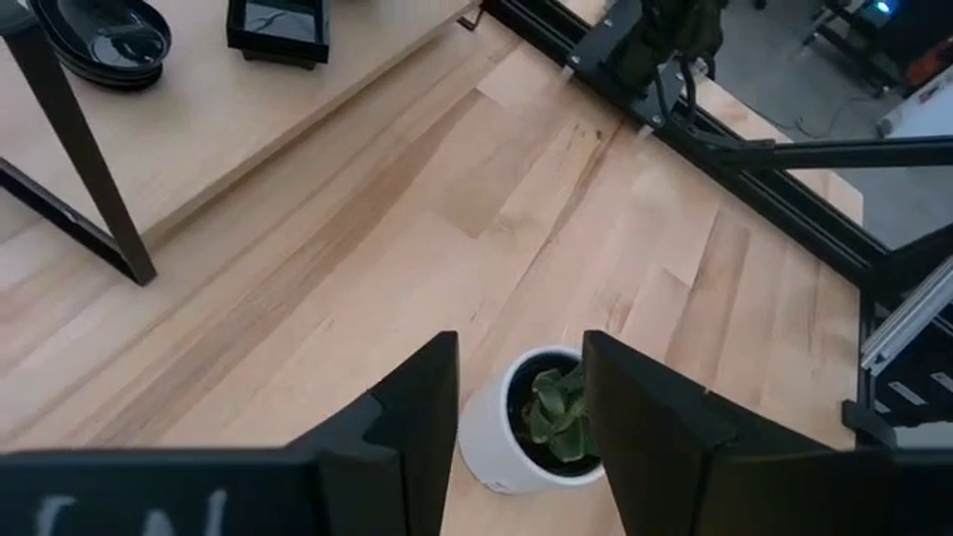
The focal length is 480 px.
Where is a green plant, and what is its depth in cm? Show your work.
Pixel: (554, 410)
Edges: (549, 370), (563, 461)
Size in the image = √((563 − 549)² + (461 − 370)²) = 92 px
True size ≈ 4.9 cm
Distance from the camera = focal length × true size ÷ size in the image = 480 × 4.9 ÷ 92 = 25.6 cm
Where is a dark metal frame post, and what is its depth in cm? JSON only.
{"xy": [121, 250], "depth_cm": 24.3}
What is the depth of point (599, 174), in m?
0.473
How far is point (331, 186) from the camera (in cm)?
35.8
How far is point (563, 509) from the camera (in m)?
0.309
